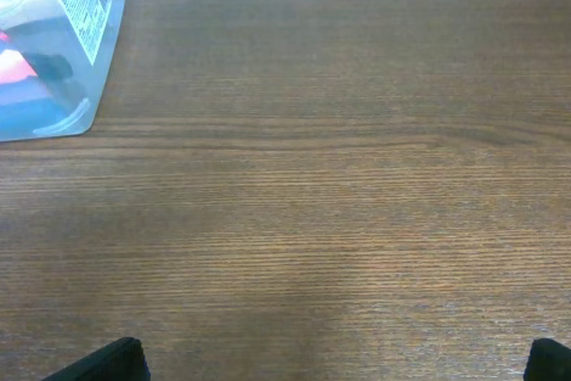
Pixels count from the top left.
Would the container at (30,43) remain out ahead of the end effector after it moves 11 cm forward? yes
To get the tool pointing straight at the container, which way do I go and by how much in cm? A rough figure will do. 17 cm left, 7 cm up
